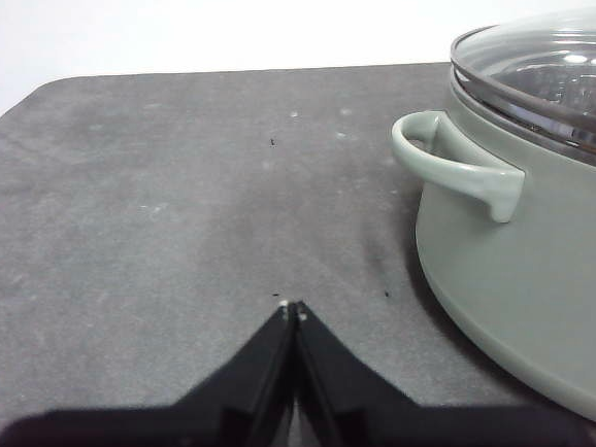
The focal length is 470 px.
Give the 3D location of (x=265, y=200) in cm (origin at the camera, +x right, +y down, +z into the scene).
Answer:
(-2.9, -2.0, 41.0)

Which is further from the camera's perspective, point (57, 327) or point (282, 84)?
point (282, 84)

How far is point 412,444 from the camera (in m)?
0.052

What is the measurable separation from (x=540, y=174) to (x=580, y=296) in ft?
0.171

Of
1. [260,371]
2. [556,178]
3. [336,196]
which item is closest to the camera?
[260,371]

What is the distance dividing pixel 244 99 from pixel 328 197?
27.6 centimetres

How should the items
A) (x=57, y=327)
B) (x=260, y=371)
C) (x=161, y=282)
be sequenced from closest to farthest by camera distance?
(x=260, y=371), (x=57, y=327), (x=161, y=282)

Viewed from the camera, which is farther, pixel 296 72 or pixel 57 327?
pixel 296 72

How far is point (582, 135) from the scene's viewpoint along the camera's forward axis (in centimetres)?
18.2

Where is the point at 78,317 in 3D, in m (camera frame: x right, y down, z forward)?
(-0.139, 0.060, 0.297)

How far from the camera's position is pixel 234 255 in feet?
1.132

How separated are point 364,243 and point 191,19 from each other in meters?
0.511

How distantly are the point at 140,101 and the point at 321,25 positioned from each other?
0.953 ft

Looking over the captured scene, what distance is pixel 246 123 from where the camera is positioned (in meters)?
0.556

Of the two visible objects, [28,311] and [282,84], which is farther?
[282,84]

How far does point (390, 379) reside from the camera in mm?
253

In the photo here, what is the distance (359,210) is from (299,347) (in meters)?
0.293

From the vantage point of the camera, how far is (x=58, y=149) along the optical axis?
0.503 metres

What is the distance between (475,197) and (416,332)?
103 mm

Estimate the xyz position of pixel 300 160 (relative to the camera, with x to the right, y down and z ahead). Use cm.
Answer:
(0.3, -6.4, 47.1)

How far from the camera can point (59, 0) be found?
675mm

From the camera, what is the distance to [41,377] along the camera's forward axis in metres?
0.259

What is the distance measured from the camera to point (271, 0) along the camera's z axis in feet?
2.242
